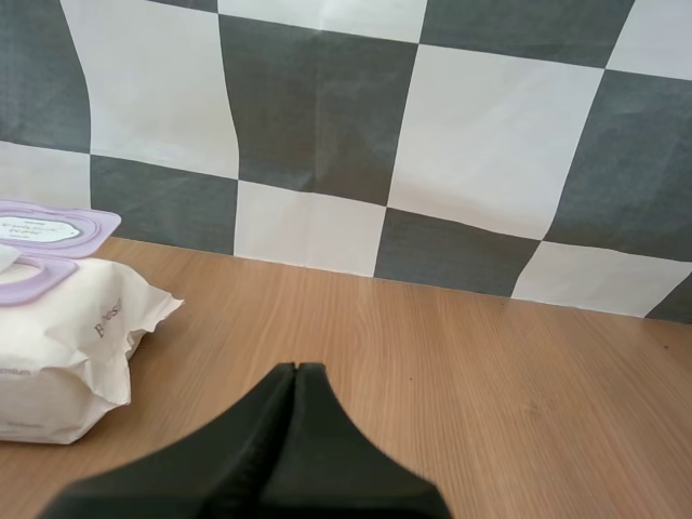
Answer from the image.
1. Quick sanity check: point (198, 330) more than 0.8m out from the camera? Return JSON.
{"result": false}
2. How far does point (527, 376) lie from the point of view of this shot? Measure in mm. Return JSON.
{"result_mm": 365}
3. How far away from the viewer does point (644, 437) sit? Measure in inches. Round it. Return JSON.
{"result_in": 13}
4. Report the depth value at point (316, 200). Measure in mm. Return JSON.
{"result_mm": 436}
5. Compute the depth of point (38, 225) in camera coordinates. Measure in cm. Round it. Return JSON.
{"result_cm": 32}
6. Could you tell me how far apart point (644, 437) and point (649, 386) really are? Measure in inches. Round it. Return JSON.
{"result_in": 3}
